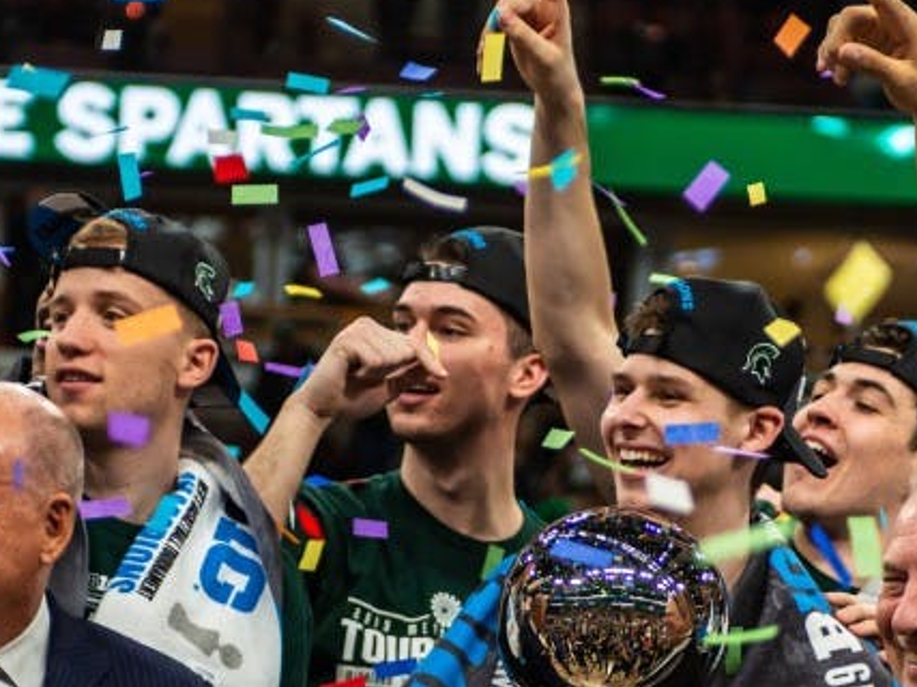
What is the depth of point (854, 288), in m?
5.238
